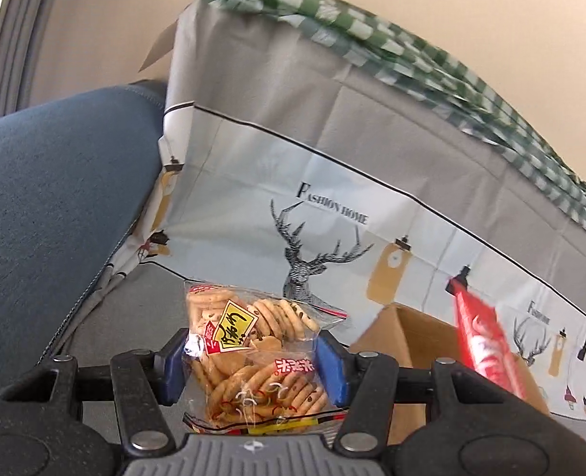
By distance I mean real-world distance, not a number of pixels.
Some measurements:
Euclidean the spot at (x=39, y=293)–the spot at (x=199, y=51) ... 41.5 centimetres.
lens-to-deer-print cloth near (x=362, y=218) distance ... 59.8 centimetres.
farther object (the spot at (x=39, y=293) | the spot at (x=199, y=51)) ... The spot at (x=199, y=51).
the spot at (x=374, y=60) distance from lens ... 52.3 centimetres.
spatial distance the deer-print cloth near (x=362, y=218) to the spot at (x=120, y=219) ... 38.9 centimetres.
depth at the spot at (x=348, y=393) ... 9.8 centimetres.
